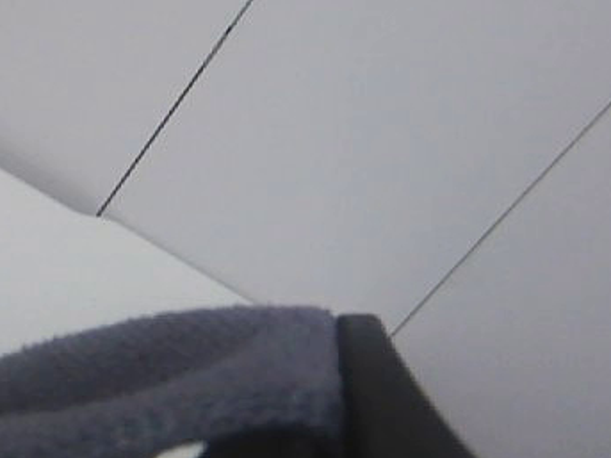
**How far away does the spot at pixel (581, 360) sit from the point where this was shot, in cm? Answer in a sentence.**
The spot at pixel (581, 360) sits about 76.2 centimetres away.

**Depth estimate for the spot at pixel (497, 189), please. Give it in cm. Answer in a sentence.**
The spot at pixel (497, 189) sits about 68.9 centimetres away.

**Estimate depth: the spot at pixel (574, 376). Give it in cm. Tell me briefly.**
Estimated at 77.0 centimetres.

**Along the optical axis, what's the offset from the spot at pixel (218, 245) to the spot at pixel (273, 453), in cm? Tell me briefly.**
-64.9 centimetres.

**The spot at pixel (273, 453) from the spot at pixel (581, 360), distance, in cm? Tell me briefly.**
72.2 centimetres or so.

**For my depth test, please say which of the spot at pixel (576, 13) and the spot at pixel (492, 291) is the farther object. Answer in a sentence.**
I'd go with the spot at pixel (492, 291).

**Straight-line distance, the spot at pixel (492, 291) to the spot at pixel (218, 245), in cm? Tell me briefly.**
approx 22.8 centimetres

